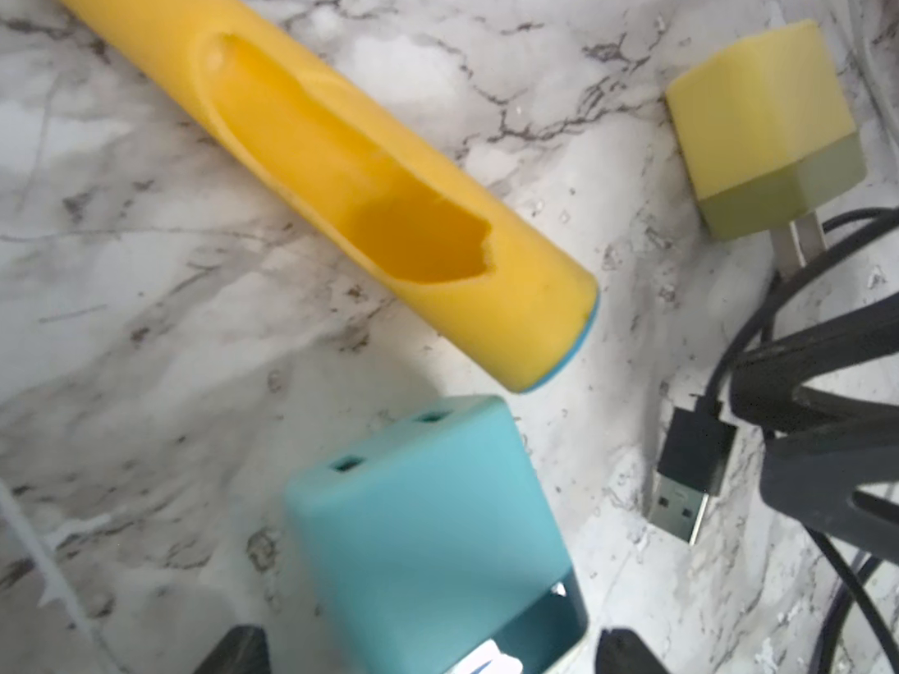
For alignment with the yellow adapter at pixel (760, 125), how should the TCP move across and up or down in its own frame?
Right 8.4 centimeters, up 7.0 centimeters.
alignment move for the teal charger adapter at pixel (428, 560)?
Right 0.0 centimeters, up 1.8 centimeters.
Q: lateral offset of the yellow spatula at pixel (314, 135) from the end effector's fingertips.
Left 1.8 centimeters.
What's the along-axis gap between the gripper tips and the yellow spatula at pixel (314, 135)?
3.2 centimeters.
